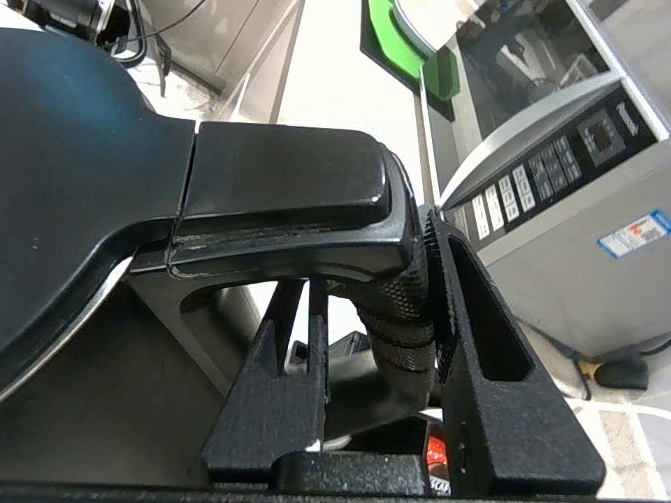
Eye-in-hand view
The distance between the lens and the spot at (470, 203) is 55.9 cm.
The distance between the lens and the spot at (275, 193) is 8.2 cm.
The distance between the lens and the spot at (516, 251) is 48.5 cm.
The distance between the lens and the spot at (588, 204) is 41.7 cm.
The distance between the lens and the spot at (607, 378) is 68.0 cm.
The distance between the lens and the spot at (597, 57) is 45.9 cm.
